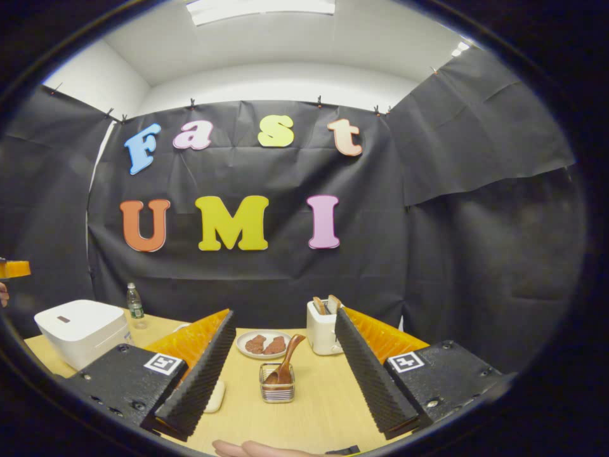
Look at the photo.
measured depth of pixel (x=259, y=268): 98.7 centimetres
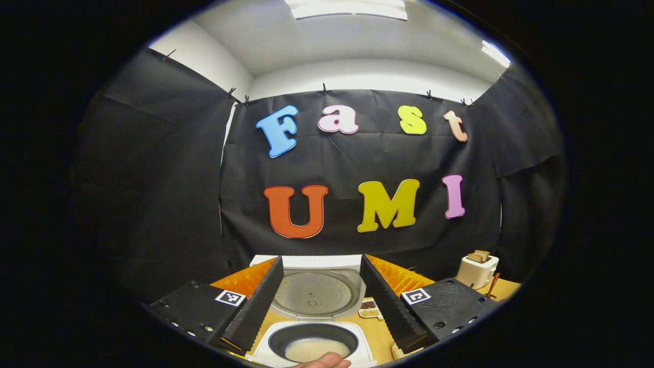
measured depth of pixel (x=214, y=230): 69.7 centimetres
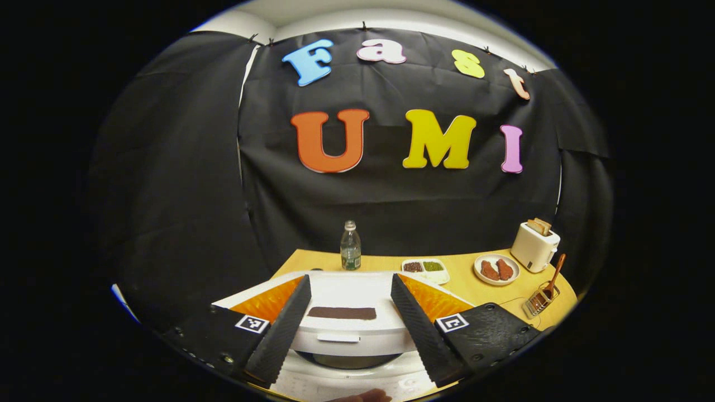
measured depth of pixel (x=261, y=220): 80.0 centimetres
